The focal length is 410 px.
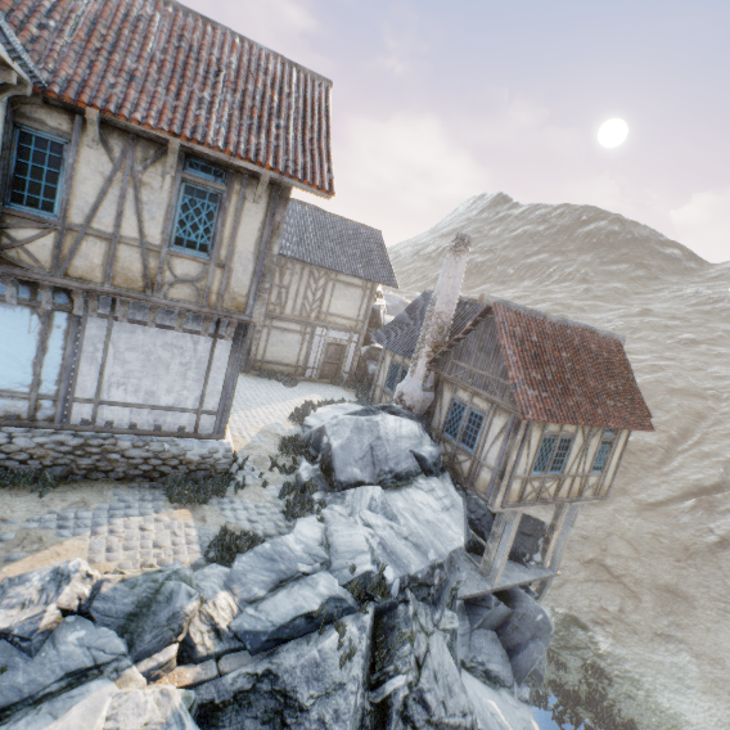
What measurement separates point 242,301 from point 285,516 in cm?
483

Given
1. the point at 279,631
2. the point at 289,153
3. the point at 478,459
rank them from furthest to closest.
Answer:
the point at 478,459
the point at 289,153
the point at 279,631

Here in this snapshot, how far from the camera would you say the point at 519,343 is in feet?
41.5

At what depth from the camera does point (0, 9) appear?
6574 millimetres

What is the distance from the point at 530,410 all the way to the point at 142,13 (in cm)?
1264

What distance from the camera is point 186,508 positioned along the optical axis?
8826 millimetres

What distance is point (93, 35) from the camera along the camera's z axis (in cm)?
726

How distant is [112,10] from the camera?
25.4 feet

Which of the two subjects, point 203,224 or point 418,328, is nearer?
point 203,224

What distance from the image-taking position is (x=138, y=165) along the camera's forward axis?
7.45m

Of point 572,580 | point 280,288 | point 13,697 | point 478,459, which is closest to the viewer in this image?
point 13,697

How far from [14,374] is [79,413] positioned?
50.6 inches

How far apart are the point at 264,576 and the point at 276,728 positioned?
2.13m

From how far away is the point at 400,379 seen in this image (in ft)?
59.9

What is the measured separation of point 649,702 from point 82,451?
2513 cm

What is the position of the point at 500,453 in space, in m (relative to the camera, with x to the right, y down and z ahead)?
(4.10, 2.62, 12.27)

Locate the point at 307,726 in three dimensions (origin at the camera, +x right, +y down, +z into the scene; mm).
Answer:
(-683, 4413, 5228)

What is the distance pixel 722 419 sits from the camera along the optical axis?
39112mm

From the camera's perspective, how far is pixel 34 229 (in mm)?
7161

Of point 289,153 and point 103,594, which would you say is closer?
point 103,594

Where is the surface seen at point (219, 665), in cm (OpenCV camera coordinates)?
(-193, 399, 572)

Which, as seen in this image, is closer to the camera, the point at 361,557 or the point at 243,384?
the point at 361,557

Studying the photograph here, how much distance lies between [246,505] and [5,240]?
6.63 metres
